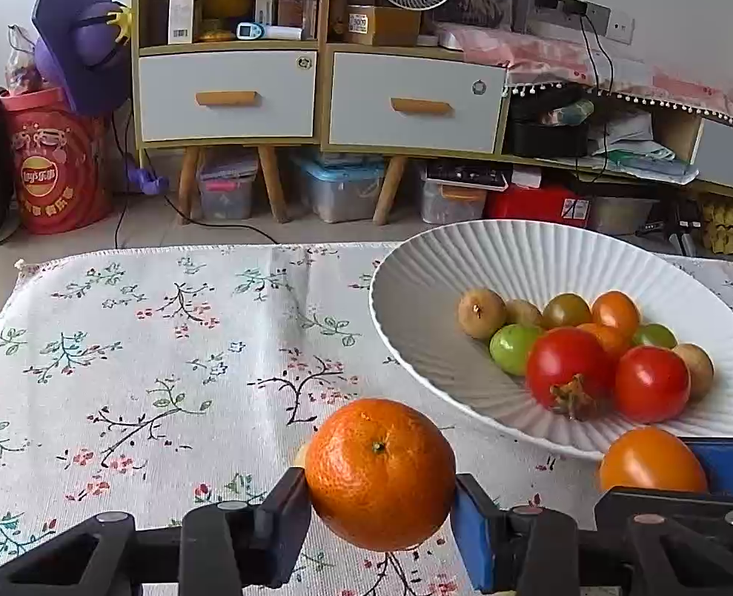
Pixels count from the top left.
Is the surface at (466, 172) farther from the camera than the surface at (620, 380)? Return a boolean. true
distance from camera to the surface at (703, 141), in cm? around 116.1 centimetres
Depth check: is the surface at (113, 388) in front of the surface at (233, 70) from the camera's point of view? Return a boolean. true
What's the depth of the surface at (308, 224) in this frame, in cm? around 122.9 centimetres
